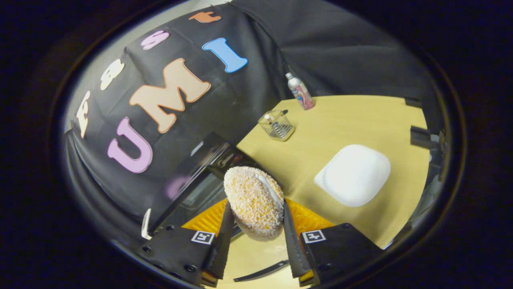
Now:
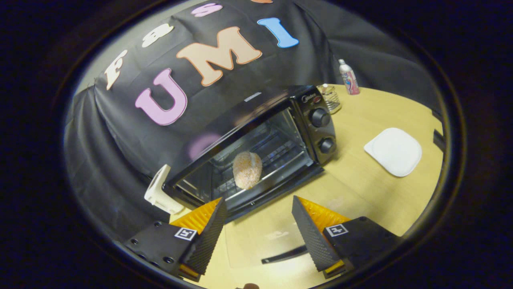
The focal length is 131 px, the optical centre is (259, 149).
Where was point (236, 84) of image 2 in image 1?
[191, 124]
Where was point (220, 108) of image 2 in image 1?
[182, 150]
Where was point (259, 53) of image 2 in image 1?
[208, 85]
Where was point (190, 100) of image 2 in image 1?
[153, 148]
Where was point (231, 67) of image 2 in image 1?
[182, 108]
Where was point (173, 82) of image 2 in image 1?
[134, 131]
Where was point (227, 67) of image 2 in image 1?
[178, 109]
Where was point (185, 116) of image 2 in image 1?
[154, 163]
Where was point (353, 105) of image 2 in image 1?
[307, 124]
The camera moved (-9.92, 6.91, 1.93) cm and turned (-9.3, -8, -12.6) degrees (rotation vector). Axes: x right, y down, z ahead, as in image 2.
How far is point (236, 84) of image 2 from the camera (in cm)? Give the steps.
In image 1: (191, 124)
Lens distortion: too large to triangulate
Estimated depth ≈ 57.1 cm
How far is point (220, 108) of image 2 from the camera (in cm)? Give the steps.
In image 1: (182, 150)
Lens distortion: too large to triangulate
Estimated depth ≈ 61.9 cm
